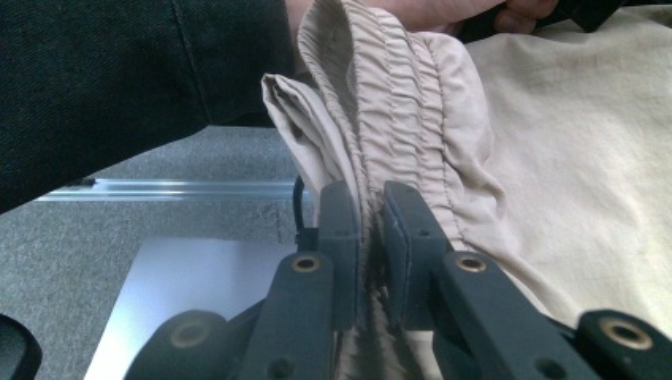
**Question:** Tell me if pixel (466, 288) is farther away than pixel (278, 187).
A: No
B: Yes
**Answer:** A

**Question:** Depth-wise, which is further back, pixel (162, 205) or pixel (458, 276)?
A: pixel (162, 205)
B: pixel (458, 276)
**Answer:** A

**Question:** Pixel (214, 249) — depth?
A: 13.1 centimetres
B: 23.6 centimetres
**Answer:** B

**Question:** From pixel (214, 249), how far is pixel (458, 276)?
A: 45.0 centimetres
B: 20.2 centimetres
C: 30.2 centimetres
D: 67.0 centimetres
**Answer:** B

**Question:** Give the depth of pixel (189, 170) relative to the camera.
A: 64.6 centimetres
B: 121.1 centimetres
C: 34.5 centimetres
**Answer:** B

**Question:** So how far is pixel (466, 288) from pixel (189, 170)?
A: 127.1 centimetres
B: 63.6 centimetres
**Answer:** A

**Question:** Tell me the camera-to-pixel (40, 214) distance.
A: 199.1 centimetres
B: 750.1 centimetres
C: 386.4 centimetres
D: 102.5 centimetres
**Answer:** D

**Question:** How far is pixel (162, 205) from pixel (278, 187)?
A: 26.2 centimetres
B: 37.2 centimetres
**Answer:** B

